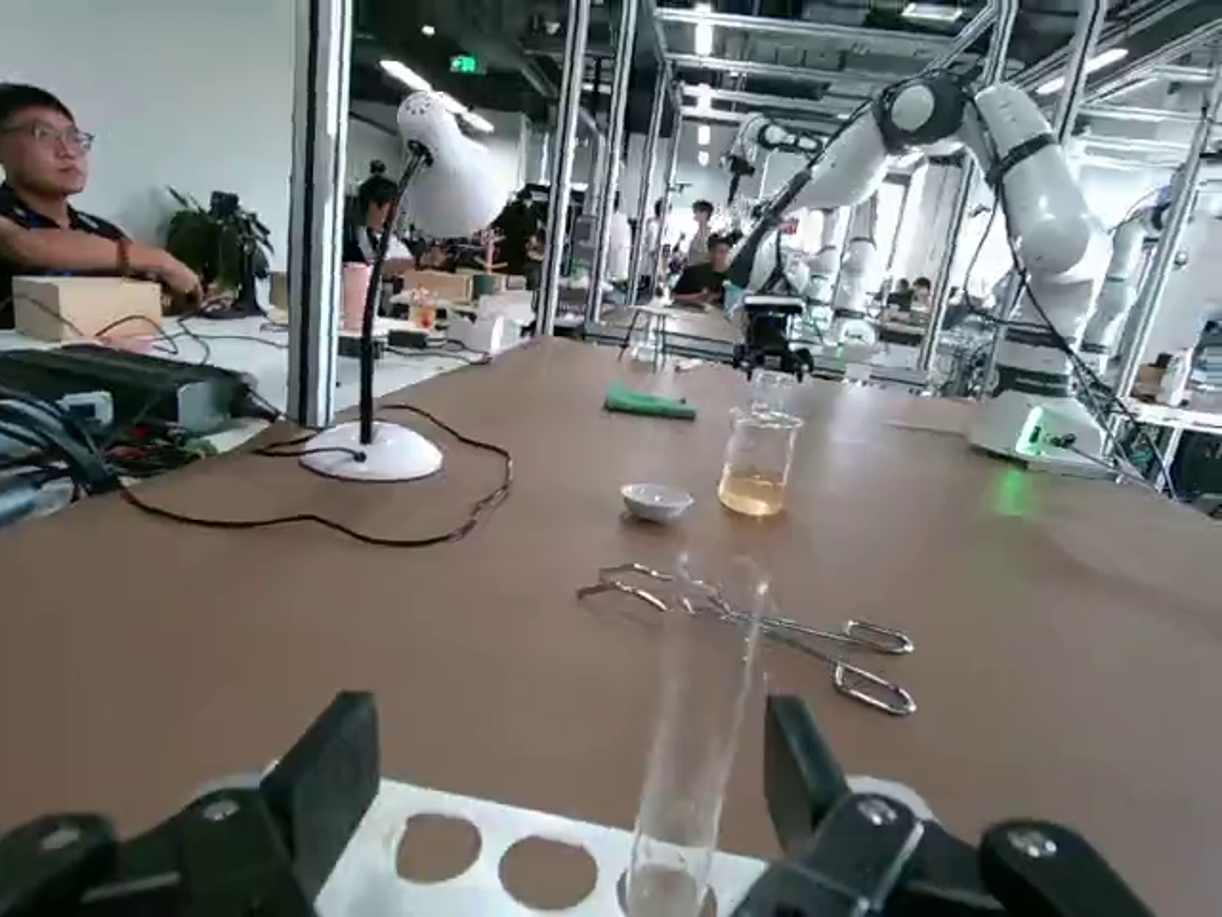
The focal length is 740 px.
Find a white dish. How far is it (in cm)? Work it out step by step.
Pixel: (652, 501)
Edge pixels: (625, 503), (692, 503)
Span in pixels = 692 - 625 = 67 px
Actual span ~ 6.2 cm
Depth = focal length * actual span / span in pixels = 740 * 6.2 / 67 = 68.5 cm
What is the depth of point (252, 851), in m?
0.09
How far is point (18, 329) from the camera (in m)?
1.21
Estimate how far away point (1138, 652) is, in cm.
56.0
